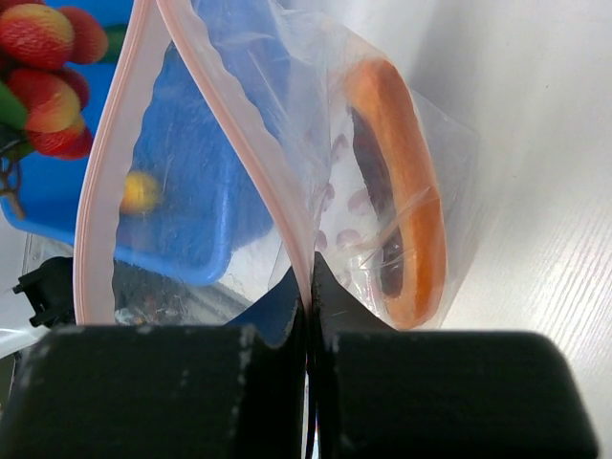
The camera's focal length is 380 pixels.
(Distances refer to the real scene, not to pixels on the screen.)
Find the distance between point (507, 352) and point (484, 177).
about 35.1 centimeters
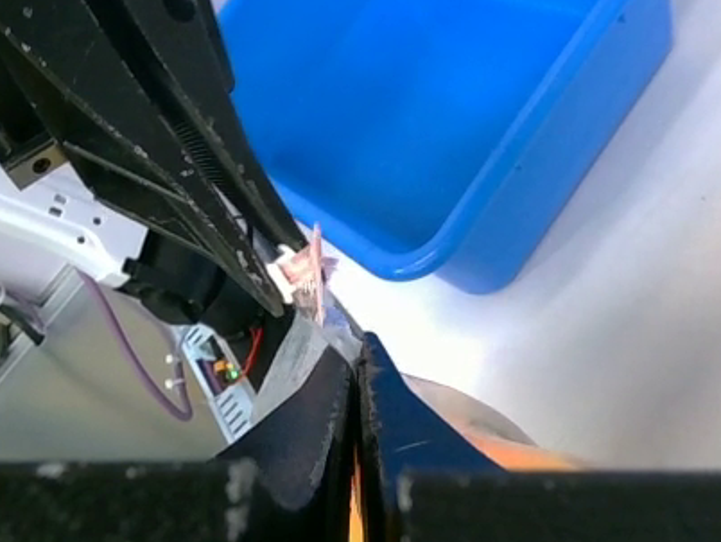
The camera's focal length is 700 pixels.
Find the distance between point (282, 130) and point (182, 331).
about 23.2 centimeters
